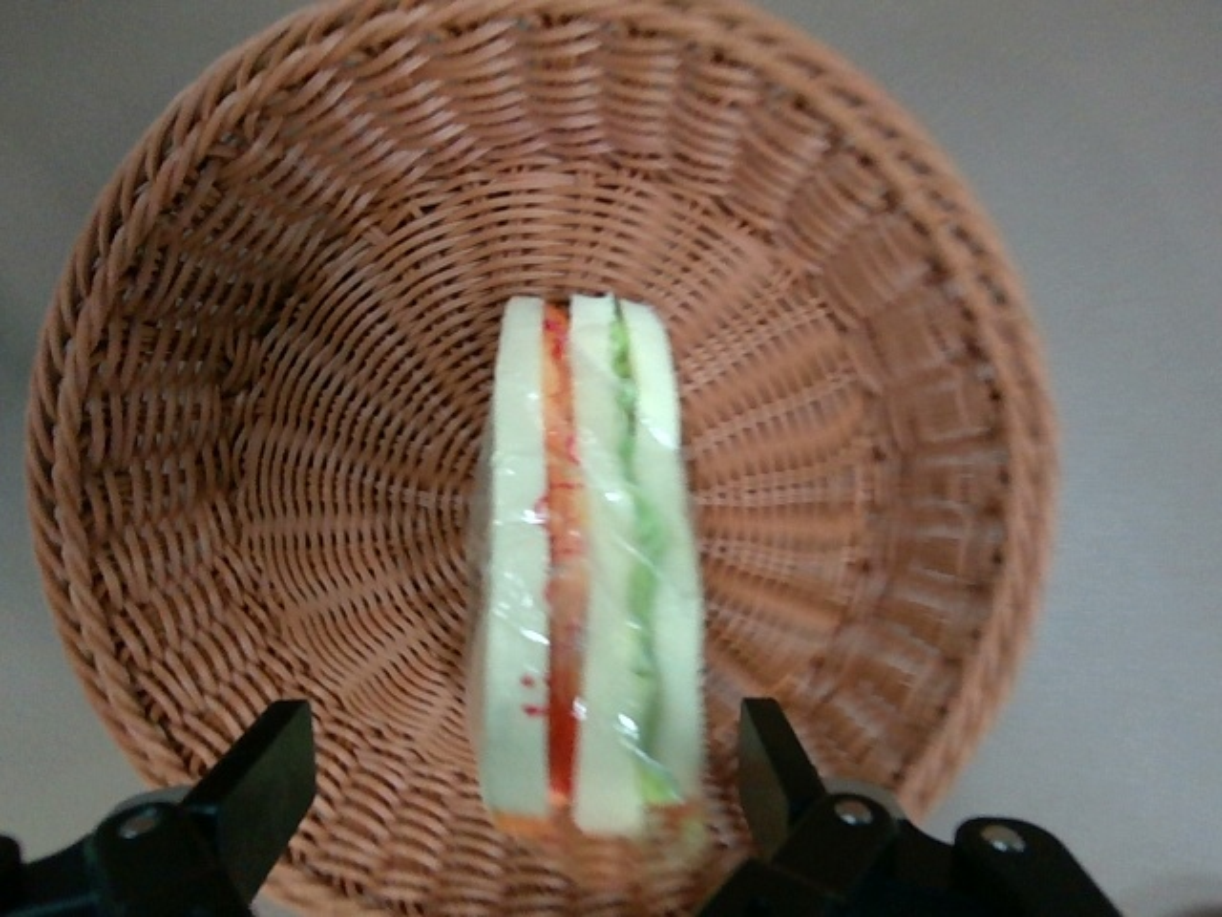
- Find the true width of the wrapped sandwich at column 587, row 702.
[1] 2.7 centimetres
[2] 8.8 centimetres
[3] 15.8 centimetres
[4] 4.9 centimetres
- [4]
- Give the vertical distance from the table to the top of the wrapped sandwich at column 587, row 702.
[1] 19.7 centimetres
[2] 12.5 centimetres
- [2]
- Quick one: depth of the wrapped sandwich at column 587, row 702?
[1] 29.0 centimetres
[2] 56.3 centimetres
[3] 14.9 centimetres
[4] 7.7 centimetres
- [3]
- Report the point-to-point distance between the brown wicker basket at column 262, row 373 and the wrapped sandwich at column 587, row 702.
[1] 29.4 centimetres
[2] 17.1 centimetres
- [2]
